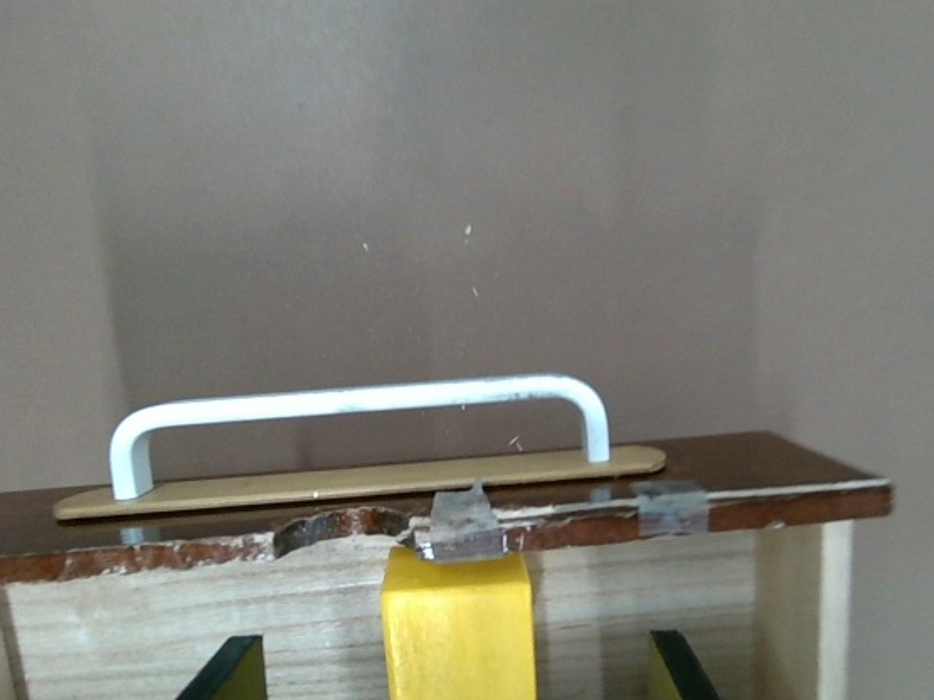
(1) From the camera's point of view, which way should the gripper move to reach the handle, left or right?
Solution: Left
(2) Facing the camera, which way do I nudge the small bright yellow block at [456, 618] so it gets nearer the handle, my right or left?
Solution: Right
